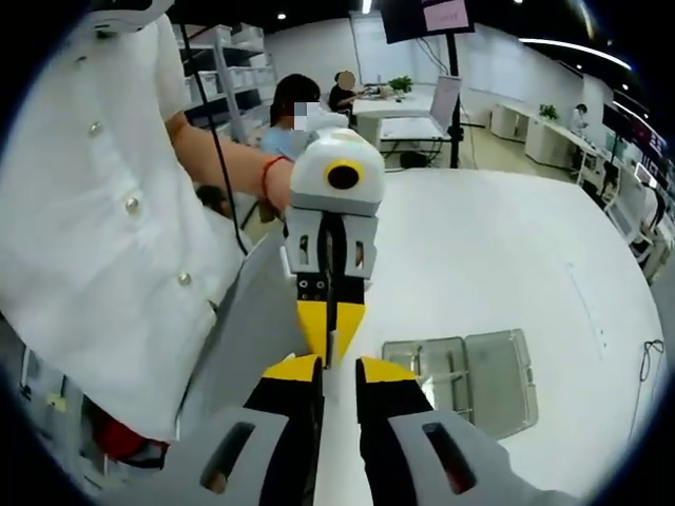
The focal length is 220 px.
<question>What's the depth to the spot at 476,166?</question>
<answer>222 cm</answer>
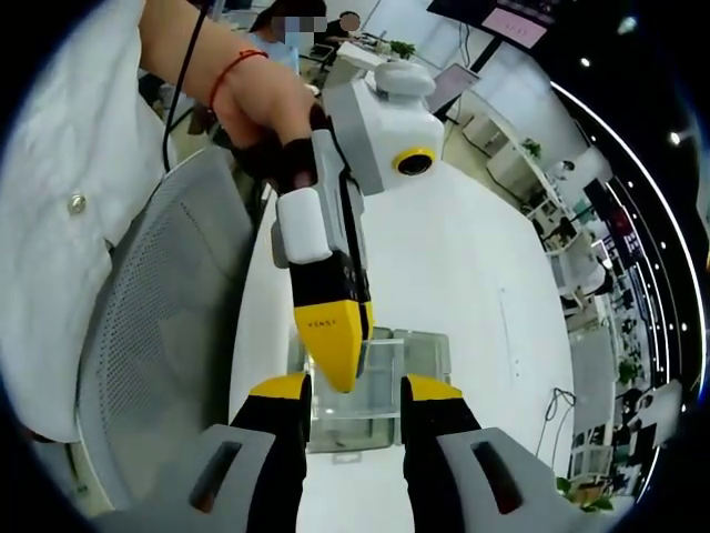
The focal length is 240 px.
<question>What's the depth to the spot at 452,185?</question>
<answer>67 cm</answer>
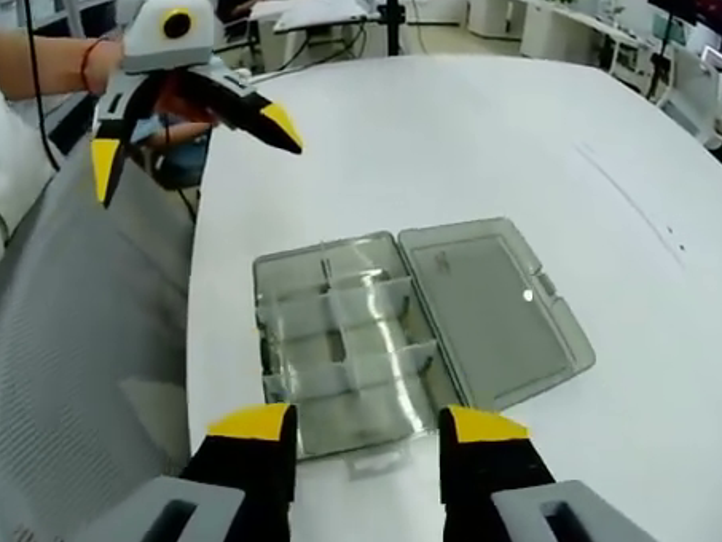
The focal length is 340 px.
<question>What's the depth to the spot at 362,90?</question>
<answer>57 cm</answer>
